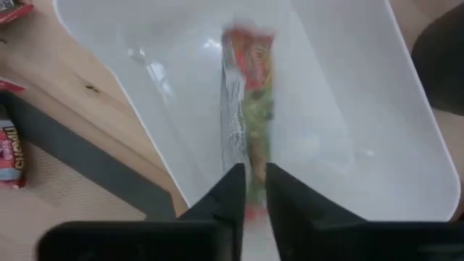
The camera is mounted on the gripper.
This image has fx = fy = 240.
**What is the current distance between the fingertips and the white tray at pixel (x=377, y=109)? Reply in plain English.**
Approximately 9.5 centimetres.

